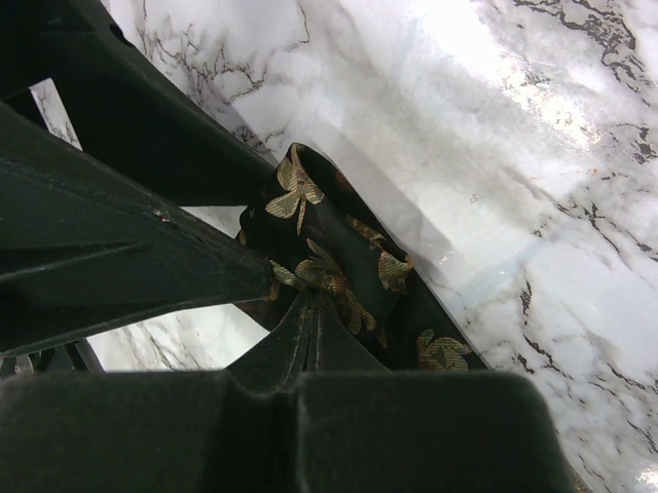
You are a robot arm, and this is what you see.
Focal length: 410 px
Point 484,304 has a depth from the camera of 13.0 cm.
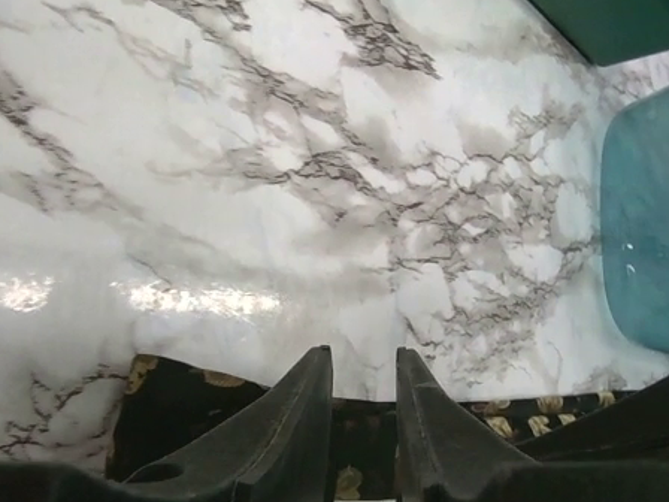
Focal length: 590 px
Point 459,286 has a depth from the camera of 30.3 cm.
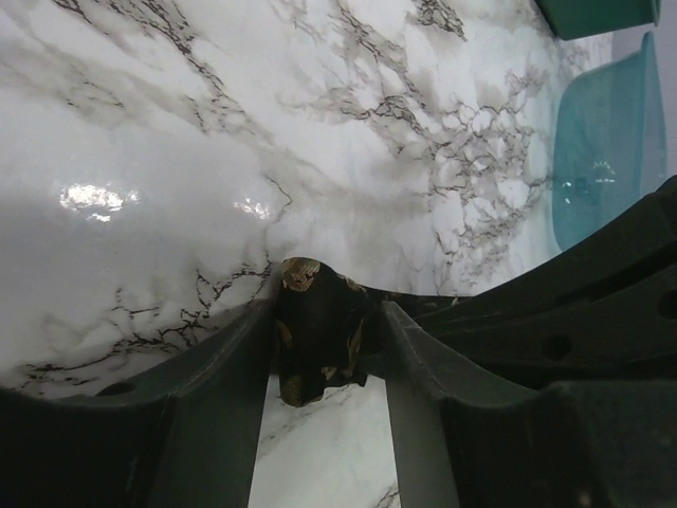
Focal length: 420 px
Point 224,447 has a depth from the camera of 8.7 cm.
